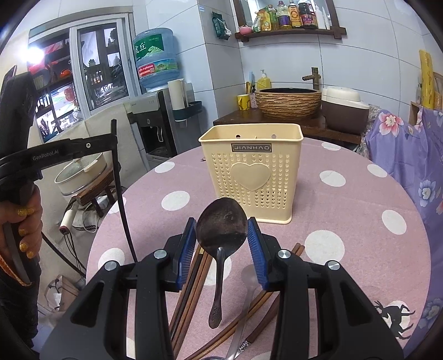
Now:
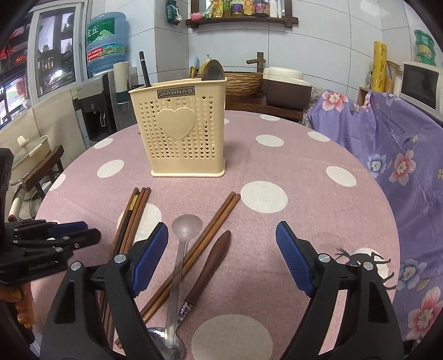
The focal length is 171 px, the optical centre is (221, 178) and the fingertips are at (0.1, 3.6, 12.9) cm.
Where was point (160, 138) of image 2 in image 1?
[232, 187]
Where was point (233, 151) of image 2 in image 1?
[299, 192]
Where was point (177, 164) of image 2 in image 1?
[247, 210]
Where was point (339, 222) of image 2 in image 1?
[383, 275]
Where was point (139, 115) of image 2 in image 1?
[211, 164]
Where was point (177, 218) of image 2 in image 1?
[246, 266]
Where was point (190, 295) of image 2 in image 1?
[250, 335]
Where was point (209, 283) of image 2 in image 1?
[267, 326]
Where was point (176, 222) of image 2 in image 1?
[245, 271]
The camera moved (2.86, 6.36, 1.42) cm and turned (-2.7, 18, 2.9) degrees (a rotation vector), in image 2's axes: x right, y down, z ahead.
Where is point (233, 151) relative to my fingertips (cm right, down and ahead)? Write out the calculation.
Same point in image 1: (299, 192)
Lens distortion: small
Corrected for the turn = (299, 192) rotated by (2.7, -18, -2.9) degrees = (241, 181)
Parallax in y = 181 - 151 = 30 px
Pixels from centre = 181 - 178 = 3 px
Depth = (focal length × move down - pixels from centre × move ahead) / parallax = (171 × 6.36 - 3 × 1.42) / 30 = (1087.56 - 4.26) / 30 = 1083.3 / 30 = 36.1 cm
Right of the camera ≈ 2.4 cm
Down from the camera ≈ -5.9 cm
From the fingertips = (right, down, depth) - fingertips = (2.4, -5.9, 36.1) - (0.1, 3.6, 12.9) = (2.3, -9.5, 23.2) cm
Would closing now pinch that exact spot? no
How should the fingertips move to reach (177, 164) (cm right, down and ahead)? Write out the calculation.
Same point in image 1: (247, 210)
Lens distortion: small
Corrected for the turn = (247, 210) rotated by (2.7, -18, -2.9) degrees = (194, 202)
Parallax in y = 202 - 164 = 38 px
Pixels from centre = 202 - 178 = 24 px
Depth = (focal length × move down - pixels from centre × move ahead) / parallax = (171 × 6.36 - 24 × 1.42) / 38 = (1087.56 - 34.08) / 38 = 1053.48 / 38 = 27.7 cm
Right of the camera ≈ -7.4 cm
Down from the camera ≈ -2.4 cm
From the fingertips = (right, down, depth) - fingertips = (-7.4, -2.4, 27.7) - (0.1, 3.6, 12.9) = (-7.5, -6.0, 14.8) cm
Would closing now pinch that exact spot? no
